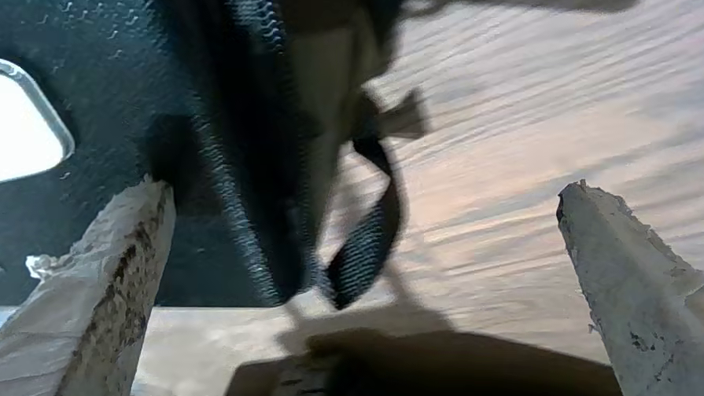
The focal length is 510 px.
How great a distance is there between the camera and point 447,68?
0.876 ft

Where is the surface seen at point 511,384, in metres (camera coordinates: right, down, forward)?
(0.152, 0.178, 0.477)

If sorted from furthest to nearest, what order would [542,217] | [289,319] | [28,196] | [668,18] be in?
[289,319] > [542,217] > [668,18] > [28,196]

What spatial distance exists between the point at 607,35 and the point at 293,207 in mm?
196

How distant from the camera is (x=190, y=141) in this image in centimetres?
9.9

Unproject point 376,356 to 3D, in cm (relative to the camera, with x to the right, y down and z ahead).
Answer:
(2.4, 15.4, 48.6)

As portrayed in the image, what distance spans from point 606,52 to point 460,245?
162 millimetres

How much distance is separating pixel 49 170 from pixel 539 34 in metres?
0.222

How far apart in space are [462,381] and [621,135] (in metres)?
0.290

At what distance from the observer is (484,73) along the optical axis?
0.872 ft

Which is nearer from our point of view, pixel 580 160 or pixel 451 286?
pixel 580 160

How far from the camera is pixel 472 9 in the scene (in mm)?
243

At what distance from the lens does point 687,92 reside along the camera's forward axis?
0.854 feet

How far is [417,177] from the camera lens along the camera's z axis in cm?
32.2

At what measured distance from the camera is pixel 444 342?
46.4 centimetres

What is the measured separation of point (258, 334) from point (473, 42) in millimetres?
356

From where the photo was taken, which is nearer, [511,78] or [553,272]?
[511,78]

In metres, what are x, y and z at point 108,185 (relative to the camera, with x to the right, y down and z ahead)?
(-0.054, -0.003, 0.109)

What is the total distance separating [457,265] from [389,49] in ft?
0.605

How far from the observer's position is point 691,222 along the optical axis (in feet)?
1.064

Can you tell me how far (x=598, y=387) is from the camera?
18.80 inches

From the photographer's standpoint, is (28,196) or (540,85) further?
(540,85)

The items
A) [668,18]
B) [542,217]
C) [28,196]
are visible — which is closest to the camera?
[28,196]
